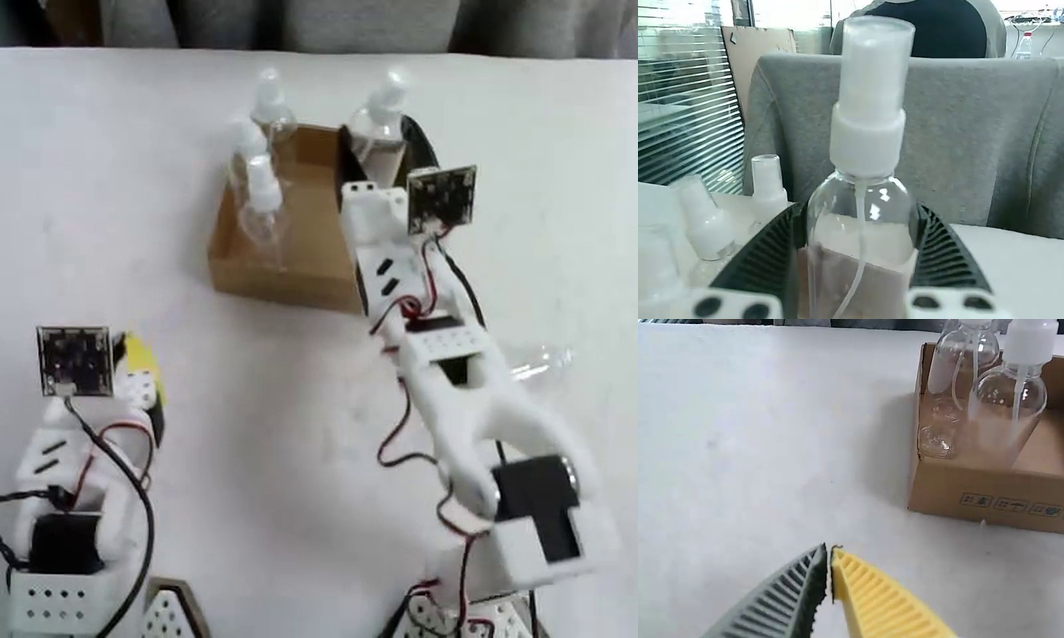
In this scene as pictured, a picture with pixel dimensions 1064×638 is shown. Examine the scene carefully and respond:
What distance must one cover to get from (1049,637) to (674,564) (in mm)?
231

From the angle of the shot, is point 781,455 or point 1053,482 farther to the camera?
point 781,455

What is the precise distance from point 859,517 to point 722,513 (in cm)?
10.0

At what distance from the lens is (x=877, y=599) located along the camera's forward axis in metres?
0.098

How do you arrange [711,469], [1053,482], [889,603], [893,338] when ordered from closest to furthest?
[889,603] → [1053,482] → [711,469] → [893,338]

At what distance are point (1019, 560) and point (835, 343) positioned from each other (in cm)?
31.8

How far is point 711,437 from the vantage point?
0.295 metres

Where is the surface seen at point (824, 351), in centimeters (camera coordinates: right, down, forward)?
(-3.1, -15.0, 39.4)

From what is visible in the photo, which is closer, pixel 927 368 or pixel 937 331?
pixel 927 368

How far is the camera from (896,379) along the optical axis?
0.356 metres

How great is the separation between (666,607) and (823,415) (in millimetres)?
200

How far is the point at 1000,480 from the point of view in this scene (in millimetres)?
199

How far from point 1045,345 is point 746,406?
257 millimetres

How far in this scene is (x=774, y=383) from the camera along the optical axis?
353mm

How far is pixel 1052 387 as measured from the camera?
310mm

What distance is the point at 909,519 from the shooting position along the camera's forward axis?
9.26 inches

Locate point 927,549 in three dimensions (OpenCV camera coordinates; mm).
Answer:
(51, 48, 218)

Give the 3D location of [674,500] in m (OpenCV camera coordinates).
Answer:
(-0.133, 0.017, 0.250)

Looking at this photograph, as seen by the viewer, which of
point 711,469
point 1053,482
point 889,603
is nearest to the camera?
point 889,603

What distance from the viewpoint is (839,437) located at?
0.969ft

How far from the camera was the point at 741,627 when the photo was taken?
82 millimetres

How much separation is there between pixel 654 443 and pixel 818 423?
14.5cm
